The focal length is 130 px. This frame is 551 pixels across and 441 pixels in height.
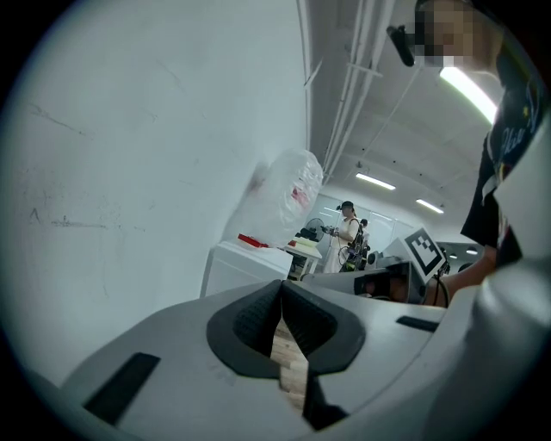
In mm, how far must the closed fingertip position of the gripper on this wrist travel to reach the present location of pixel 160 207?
288

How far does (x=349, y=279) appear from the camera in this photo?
12.4 cm

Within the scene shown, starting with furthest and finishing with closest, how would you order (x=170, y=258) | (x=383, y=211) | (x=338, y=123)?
(x=383, y=211)
(x=338, y=123)
(x=170, y=258)

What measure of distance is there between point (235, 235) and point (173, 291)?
293 millimetres

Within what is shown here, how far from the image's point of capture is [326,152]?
7.884 ft

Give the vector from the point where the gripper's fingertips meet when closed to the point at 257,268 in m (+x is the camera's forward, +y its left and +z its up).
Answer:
(0.297, 0.070, -0.102)

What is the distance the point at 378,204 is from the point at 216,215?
15.279ft

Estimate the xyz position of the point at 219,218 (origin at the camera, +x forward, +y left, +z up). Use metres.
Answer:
(0.440, 0.205, 0.008)

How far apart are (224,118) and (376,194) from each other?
4.682 meters

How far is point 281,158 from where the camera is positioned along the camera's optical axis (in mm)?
565

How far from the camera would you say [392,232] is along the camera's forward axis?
3.458 m

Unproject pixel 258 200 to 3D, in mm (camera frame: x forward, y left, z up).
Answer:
(522, 74, 83)

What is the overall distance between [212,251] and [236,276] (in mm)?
133

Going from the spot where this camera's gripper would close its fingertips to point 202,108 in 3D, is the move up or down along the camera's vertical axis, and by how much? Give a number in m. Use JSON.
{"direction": "up", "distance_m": 0.308}

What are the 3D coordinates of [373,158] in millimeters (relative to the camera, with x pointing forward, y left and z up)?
(2803, -2546, 1635)

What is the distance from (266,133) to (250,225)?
434 mm

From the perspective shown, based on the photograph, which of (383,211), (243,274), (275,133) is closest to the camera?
(243,274)

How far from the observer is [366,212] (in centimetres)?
375.0

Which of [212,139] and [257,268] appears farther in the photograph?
[257,268]

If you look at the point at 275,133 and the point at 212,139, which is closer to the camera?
the point at 212,139

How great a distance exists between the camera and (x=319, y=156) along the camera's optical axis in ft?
9.143

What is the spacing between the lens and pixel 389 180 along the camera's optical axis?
9.491ft

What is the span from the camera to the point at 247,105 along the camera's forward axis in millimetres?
346

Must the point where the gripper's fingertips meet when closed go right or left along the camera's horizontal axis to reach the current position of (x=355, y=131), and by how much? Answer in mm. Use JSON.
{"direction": "right", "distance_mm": 1766}

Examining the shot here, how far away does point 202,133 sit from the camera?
0.832ft

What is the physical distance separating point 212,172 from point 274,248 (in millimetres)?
401
